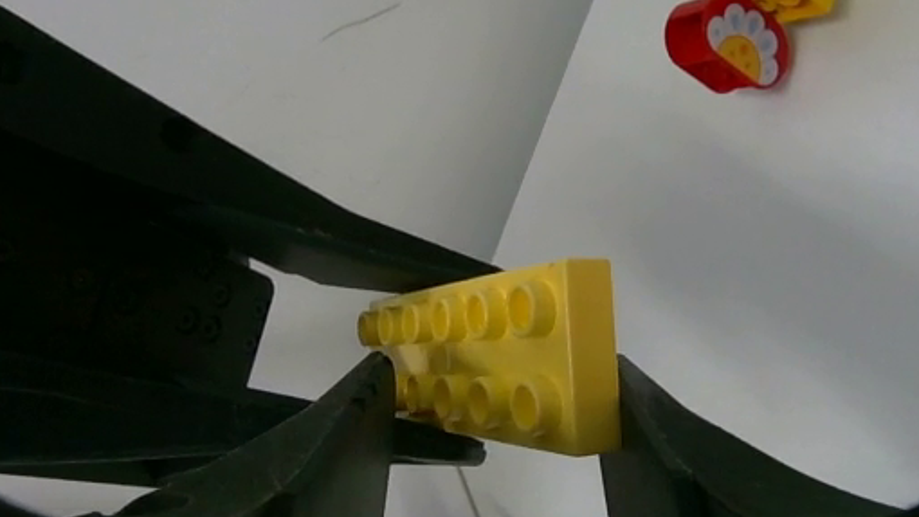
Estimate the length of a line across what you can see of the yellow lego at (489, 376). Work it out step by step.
Actual size ≈ 3.1 cm
Edges: (483, 278), (494, 438)
Apparent size = √((494 - 483)² + (438 - 278)²) = 160 px
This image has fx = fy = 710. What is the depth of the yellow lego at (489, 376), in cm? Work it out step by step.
Distance = focal length × actual size / apparent size = 710 × 3.1 / 160 = 13.8 cm
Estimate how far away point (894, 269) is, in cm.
32.1
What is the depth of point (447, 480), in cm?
69.0
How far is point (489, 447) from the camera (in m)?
0.64
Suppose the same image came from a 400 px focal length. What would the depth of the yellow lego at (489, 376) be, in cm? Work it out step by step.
Distance = focal length × actual size / apparent size = 400 × 3.1 / 160 = 7.8 cm
